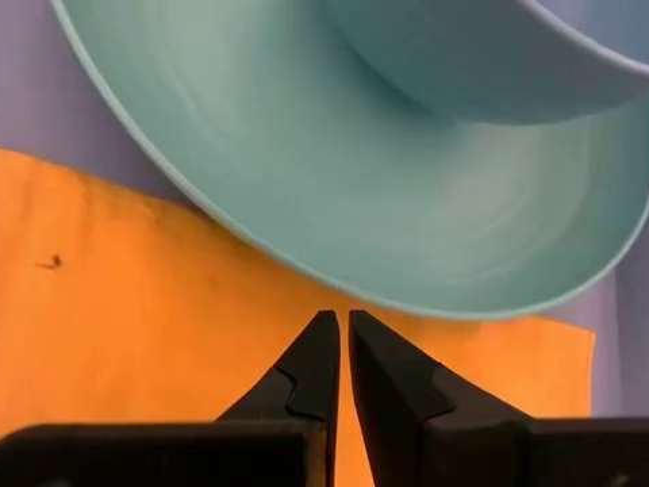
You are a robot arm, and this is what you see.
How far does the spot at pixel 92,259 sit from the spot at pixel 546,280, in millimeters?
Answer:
159 millimeters
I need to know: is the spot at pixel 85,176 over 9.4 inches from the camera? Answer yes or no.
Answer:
no
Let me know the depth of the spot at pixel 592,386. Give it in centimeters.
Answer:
19.4 centimeters
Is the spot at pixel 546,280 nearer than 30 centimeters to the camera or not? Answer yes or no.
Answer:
yes
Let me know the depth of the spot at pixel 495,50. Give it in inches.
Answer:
4.8 inches
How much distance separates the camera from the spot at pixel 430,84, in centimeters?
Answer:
14.9 centimeters
